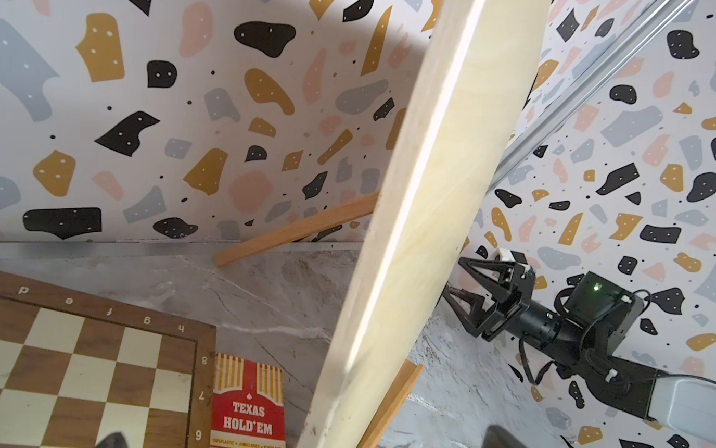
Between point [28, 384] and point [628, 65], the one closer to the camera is point [28, 384].
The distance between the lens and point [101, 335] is 8.1 inches.
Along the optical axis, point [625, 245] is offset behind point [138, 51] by 16.3 inches.
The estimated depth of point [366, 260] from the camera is 3.5 inches.
